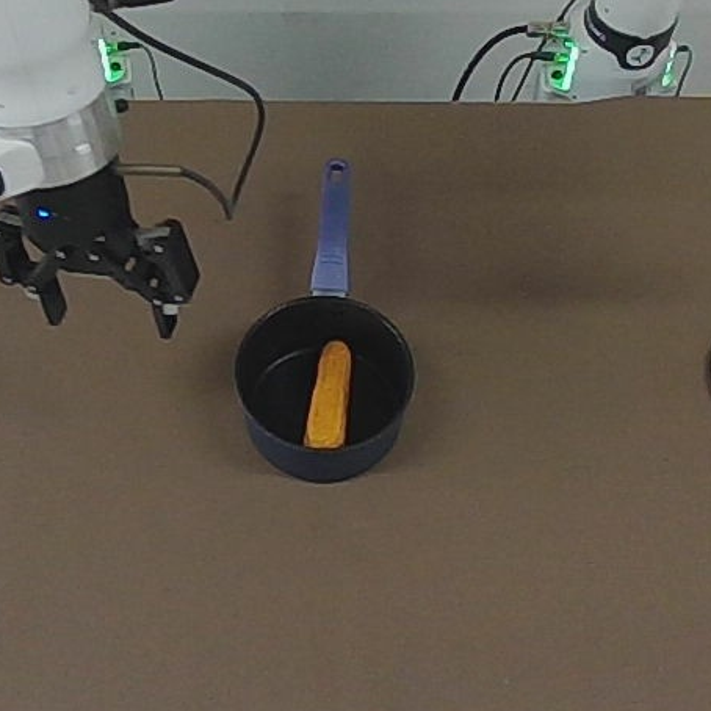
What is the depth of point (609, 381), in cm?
100.4
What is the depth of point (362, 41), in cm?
199.4
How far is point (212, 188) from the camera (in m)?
1.152
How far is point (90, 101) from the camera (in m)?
0.586
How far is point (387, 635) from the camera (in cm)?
84.9
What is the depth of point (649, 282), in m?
1.075
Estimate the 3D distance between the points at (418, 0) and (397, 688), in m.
1.420
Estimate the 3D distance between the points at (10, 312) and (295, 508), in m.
0.384
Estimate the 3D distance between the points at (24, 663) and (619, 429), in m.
0.602
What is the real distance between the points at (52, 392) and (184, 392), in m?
0.135
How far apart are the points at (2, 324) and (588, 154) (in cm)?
72.5
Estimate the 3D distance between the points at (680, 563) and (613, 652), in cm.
11.1
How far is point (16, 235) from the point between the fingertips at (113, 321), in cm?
10.3
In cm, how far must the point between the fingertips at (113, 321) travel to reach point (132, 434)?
24.6
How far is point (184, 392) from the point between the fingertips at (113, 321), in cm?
25.2
